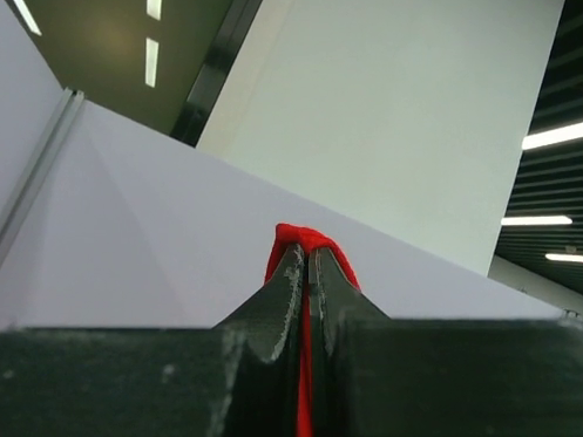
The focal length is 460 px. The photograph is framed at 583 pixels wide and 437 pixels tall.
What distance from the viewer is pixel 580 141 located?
239.2cm

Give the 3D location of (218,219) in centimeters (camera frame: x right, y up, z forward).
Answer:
(-13.8, -0.2, 89.1)

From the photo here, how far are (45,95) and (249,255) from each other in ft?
1.443

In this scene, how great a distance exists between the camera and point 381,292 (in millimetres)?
927

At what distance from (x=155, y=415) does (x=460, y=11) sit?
1.388 metres

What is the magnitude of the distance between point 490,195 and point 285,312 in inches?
48.65

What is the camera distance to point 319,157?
42.70 inches

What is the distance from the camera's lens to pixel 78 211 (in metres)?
0.835

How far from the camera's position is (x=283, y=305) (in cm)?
9.7

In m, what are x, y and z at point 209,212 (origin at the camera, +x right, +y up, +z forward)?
(-0.155, 0.012, 0.887)

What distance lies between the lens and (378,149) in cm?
112.0

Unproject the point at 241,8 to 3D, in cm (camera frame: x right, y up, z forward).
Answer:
(-16.9, 70.6, 152.7)

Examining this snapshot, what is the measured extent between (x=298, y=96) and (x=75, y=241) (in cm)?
57.0

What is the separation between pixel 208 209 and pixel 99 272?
220 mm

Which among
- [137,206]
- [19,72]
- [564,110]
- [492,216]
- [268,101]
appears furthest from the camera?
[564,110]

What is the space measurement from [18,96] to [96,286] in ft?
1.133

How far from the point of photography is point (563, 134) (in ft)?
7.879

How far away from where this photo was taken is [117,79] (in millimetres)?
2066

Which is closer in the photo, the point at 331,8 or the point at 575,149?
the point at 331,8

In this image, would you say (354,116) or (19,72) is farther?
(354,116)

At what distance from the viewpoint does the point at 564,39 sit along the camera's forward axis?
1907 mm

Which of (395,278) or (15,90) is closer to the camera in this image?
(15,90)

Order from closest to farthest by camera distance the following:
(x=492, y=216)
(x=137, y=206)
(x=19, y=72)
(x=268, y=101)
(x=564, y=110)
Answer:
(x=19, y=72) < (x=137, y=206) < (x=268, y=101) < (x=492, y=216) < (x=564, y=110)
